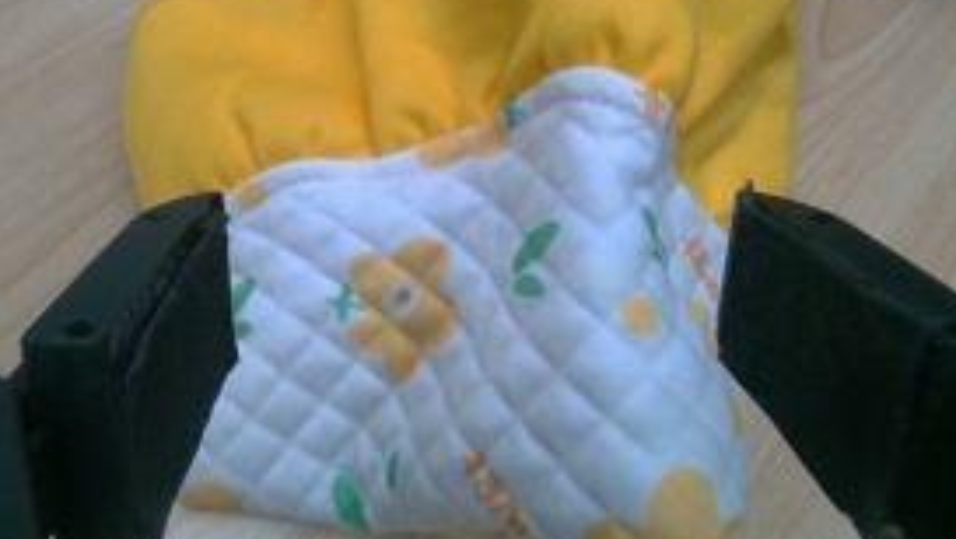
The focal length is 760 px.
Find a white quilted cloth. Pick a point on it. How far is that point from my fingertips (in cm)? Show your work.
Where the fingertips would meet: pixel (460, 250), depth ≈ 11.4 cm
White quilted cloth: pixel (481, 386), depth ≈ 13.8 cm
Forward = object depth − fingertip depth = 13.8 − 11.4 = 2.4 cm
Right of the fingertips ≈ 0.6 cm
Down from the fingertips ≈ 2.7 cm
Total distance = √(forward² + right² + down²) = √(2.4² + 0.6² + 2.7²) = 3.7 cm
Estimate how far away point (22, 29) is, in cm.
23.5
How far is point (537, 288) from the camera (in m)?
0.13
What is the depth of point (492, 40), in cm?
16.9
